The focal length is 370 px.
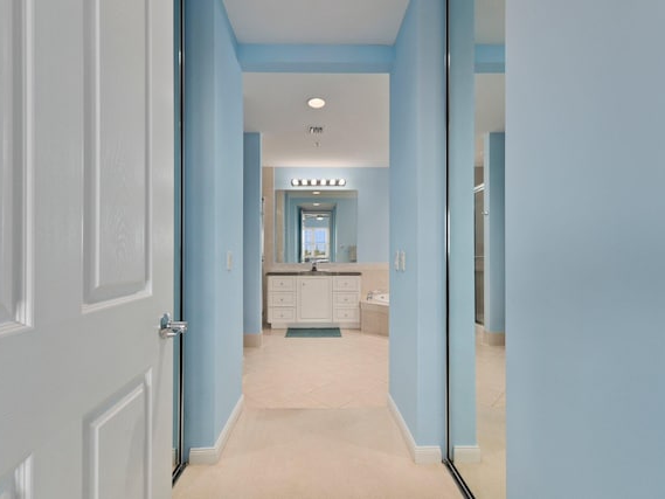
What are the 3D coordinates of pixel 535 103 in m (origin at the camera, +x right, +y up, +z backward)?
(0.56, 0.40, -1.03)

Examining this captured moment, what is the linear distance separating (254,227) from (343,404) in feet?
8.28

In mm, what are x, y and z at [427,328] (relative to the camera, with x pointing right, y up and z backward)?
(515, -435, -2035)

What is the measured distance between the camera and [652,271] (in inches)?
26.4

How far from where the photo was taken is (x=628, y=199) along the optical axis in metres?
0.72

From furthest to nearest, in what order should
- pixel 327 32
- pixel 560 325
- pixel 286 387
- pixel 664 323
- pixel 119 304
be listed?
1. pixel 286 387
2. pixel 327 32
3. pixel 560 325
4. pixel 119 304
5. pixel 664 323

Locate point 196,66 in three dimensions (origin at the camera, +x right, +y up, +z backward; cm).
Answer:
(-74, 99, -197)

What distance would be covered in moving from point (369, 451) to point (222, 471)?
811mm

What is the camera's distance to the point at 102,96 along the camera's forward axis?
2.35 ft

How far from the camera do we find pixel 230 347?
7.82ft

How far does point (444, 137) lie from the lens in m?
2.05

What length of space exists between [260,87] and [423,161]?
1879 mm

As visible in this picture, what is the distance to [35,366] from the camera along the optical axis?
0.53 m

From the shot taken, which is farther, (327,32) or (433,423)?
(327,32)

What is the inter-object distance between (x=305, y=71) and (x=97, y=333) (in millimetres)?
2492

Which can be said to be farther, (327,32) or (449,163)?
(327,32)

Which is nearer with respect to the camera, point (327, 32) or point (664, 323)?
point (664, 323)

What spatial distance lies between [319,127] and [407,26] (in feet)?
6.52

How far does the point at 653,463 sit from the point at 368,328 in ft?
16.0

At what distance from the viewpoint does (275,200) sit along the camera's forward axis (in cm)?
580

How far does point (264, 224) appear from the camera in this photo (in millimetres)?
5669

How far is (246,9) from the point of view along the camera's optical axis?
86.8 inches

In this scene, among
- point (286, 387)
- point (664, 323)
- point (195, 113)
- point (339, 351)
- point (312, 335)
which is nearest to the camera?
point (664, 323)
